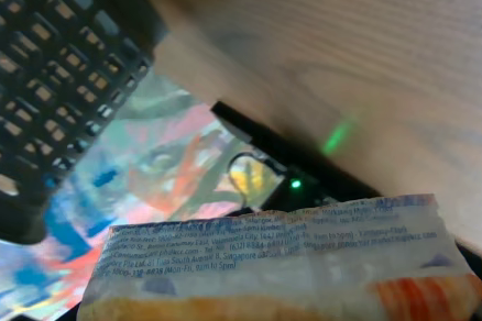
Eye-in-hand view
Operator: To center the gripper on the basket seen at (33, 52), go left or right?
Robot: left
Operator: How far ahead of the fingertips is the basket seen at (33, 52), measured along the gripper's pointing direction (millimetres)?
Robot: 253
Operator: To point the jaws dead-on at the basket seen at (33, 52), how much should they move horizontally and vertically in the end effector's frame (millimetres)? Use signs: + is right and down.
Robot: [-210, -25]
